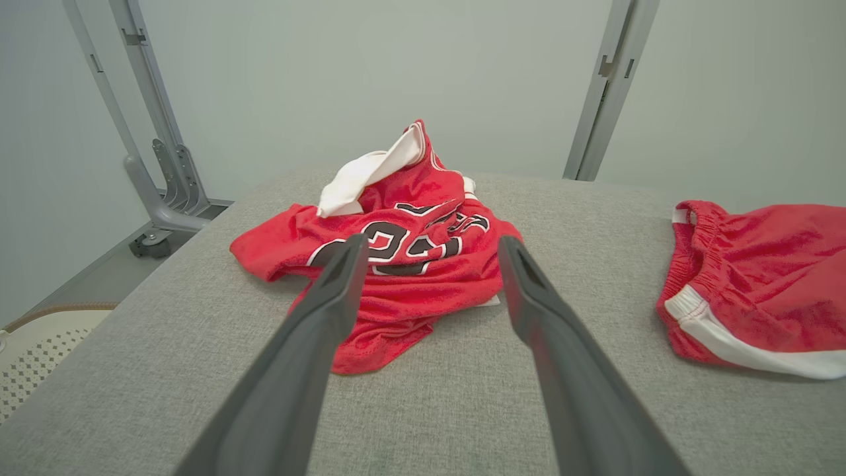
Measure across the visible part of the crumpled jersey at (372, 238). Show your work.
Physical span ≈ 14.1 cm
Edges: (332, 179), (432, 327)
Apparent span = sqrt((432 - 332)^2 + (327 - 179)^2) = 179 px
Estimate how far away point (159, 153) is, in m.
0.851
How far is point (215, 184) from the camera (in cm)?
90.5
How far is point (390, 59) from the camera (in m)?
0.668
